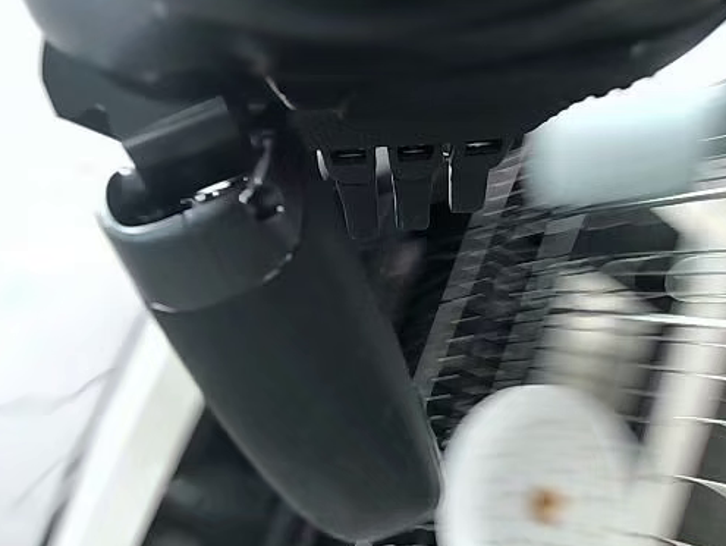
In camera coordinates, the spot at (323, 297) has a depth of 7.0 cm.
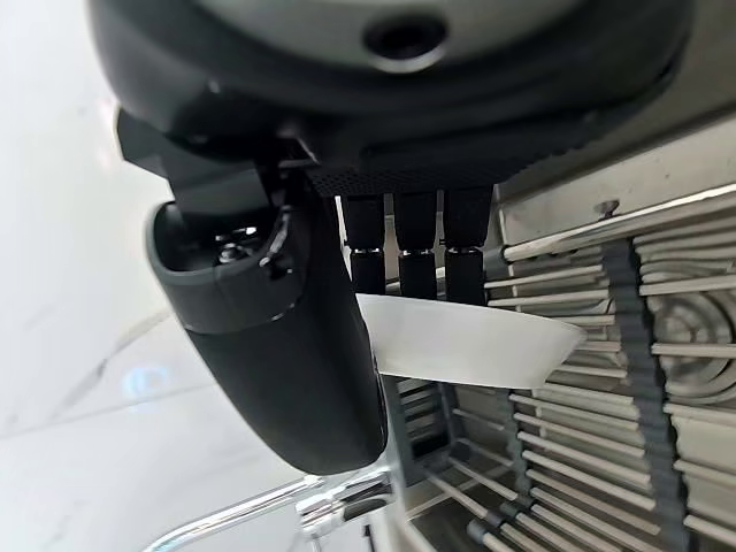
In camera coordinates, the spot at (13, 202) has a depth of 35.3 cm.
